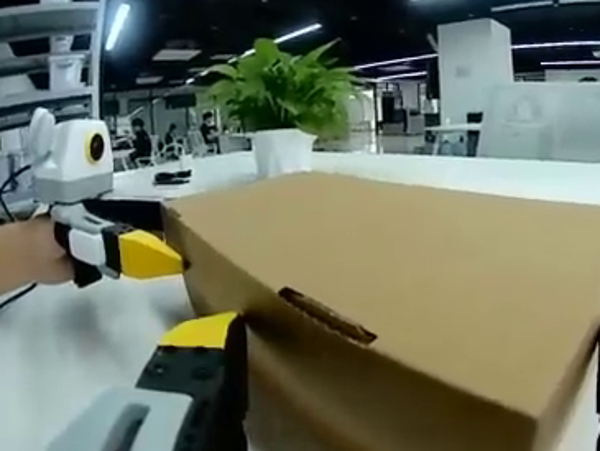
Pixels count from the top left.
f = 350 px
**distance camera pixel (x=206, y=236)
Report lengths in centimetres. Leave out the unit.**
16.8

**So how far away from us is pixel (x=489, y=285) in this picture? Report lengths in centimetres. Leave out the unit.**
9.0

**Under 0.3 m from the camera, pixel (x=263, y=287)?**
yes

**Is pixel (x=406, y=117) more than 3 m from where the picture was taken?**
yes

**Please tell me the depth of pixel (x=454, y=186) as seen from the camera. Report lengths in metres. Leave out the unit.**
0.615

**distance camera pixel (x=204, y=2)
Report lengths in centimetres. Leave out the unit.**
364.0

